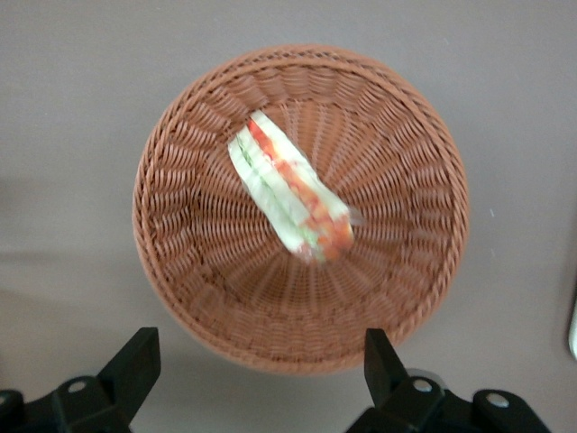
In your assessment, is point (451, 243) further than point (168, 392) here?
No

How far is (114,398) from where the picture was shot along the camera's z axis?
0.112m

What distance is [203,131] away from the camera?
31.6 cm

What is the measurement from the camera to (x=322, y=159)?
0.333 metres

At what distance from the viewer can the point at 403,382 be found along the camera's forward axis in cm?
10.7

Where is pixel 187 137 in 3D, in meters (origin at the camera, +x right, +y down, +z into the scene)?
(-0.091, -0.074, 0.309)

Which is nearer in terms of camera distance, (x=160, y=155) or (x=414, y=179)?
(x=160, y=155)

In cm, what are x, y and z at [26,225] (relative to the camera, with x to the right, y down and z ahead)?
(-28.0, 0.4, 36.8)

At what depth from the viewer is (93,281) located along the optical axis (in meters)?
0.381

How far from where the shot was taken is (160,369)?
0.149m

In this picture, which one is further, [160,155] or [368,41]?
[368,41]

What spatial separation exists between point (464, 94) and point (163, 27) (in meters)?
0.289

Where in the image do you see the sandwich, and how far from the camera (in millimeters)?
(289,194), 244 millimeters

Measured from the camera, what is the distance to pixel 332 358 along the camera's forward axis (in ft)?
1.096

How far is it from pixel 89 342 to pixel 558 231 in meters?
0.522

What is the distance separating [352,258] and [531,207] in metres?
0.189

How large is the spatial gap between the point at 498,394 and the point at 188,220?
0.304m

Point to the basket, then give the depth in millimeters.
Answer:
(180,261), 341 millimeters

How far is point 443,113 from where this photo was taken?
333mm
